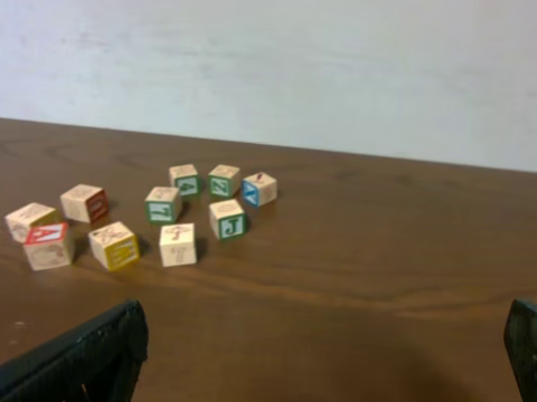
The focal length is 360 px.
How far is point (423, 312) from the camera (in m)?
0.324
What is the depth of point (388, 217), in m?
0.454
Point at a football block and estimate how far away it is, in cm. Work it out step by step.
Pixel: (227, 218)
Endpoints: (224, 201), (230, 237)
Span in the image = sqrt((230 - 224)^2 + (237 - 201)^2) = 36 px
Actual span ≈ 4.0 cm
Distance from the camera = focal length * actual span / span in the image = 360 * 4.0 / 36 = 40.0 cm
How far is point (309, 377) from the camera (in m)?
0.261
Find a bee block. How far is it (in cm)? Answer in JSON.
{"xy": [34, 216], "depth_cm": 34.6}
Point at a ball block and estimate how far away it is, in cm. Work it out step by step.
Pixel: (113, 239)
Endpoints: (94, 254), (136, 237)
Span in the image = sqrt((136 - 94)^2 + (254 - 237)^2) = 45 px
Actual span ≈ 4.0 cm
Distance from the camera = focal length * actual span / span in the image = 360 * 4.0 / 45 = 32.0 cm
